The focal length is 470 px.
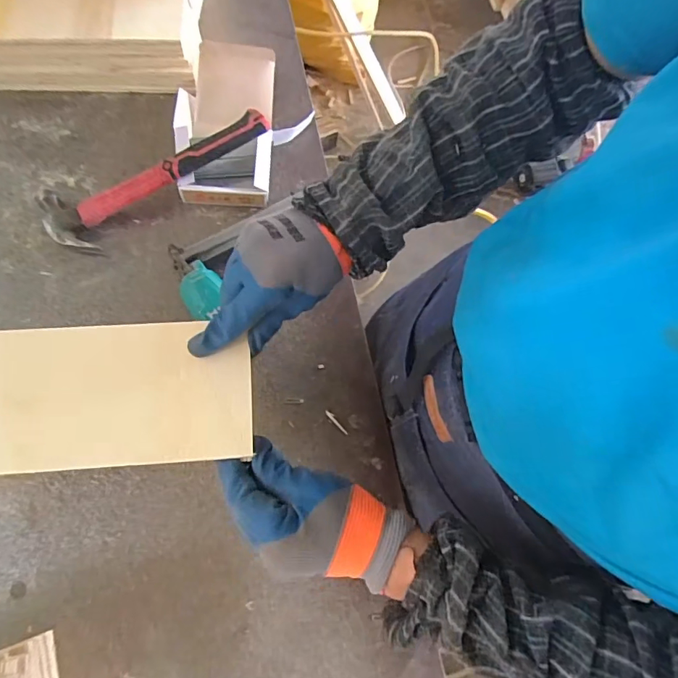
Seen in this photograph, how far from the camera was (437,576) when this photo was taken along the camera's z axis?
0.336 metres

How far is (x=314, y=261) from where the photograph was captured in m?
0.364

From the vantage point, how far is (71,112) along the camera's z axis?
2.268 ft

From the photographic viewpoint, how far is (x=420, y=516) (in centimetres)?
53.7

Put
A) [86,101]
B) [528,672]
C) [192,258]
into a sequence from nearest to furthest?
[528,672]
[192,258]
[86,101]

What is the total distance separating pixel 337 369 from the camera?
607mm

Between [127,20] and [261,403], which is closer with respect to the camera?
[261,403]

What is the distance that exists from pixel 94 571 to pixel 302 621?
22.5cm

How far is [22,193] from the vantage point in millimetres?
632

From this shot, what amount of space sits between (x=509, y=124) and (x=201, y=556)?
0.507 metres

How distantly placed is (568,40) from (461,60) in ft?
0.246

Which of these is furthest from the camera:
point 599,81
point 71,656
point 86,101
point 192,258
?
point 86,101

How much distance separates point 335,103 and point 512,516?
168.8cm

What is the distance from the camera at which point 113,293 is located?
1.947 ft

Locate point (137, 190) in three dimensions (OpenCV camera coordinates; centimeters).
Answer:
(-27.2, -20.0, 60.4)

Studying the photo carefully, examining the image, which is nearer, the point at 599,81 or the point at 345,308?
the point at 599,81

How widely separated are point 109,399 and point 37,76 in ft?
2.017

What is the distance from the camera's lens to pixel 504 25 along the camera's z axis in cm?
36.7

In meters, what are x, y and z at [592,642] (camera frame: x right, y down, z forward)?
(0.159, 0.192, 0.319)

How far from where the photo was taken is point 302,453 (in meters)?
0.557

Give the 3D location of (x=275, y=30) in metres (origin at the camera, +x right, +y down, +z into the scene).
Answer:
(-0.113, -0.541, 0.796)

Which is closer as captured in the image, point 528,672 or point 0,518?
point 528,672

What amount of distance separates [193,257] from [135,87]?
1.150 ft
